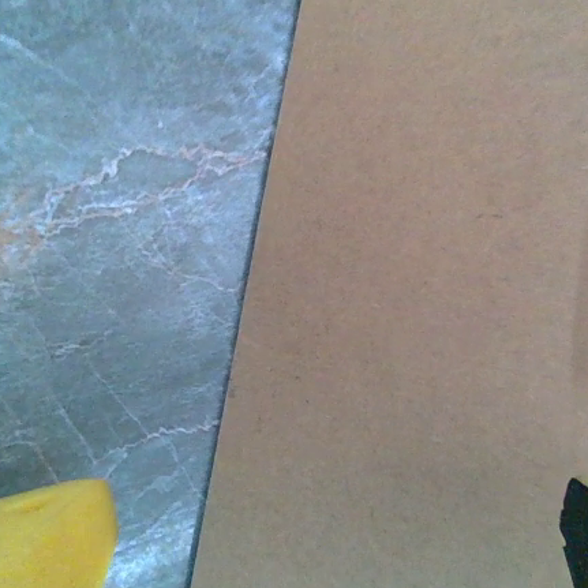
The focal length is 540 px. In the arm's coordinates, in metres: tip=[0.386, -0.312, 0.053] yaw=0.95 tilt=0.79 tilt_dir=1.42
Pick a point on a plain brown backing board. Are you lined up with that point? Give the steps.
Plain brown backing board: pixel (510, 278)
Going straight down, the gripper lands at: (223, 444)
Offset right in the image ≈ 0.048 m
Offset up in the image ≈ 0.037 m
Image right, in the arm's axes = (cos(yaw), sin(yaw)) = (cos(0.95), sin(0.95)) = (0.582, 0.813)
Image up, in the arm's axes = (-sin(yaw), cos(yaw)) = (-0.813, 0.582)
Move = offset right × image right + offset up × image up = 0.048 × (0.582, 0.813) + 0.037 × (-0.813, 0.582) = (-0.002, 0.061) m
New position = tip + move = (0.386, -0.312) + (-0.002, 0.061) = (0.384, -0.251) m
Length of the move = √((-0.002)² + 0.061²) = 0.061 m
Lined up (within 0.02 m)? 0.061 ≥ 0.02, so no
